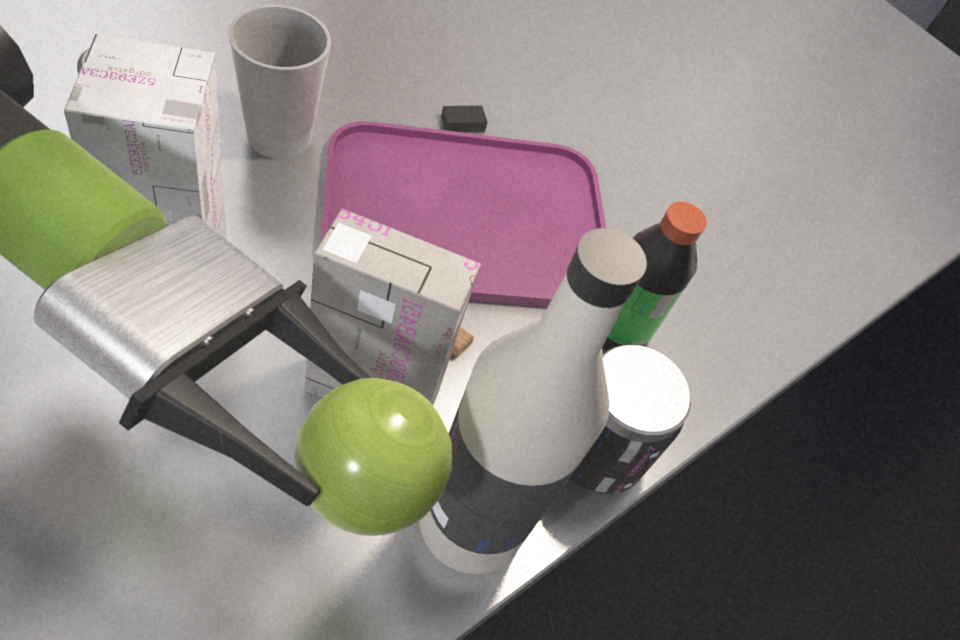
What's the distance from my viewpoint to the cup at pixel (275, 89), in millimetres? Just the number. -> 674
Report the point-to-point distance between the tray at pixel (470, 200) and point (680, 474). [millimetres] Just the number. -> 853
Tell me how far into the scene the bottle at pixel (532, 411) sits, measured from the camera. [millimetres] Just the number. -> 412
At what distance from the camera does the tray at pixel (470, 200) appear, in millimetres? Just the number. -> 765
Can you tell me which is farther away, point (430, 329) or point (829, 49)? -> point (829, 49)
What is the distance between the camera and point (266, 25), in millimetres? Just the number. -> 706
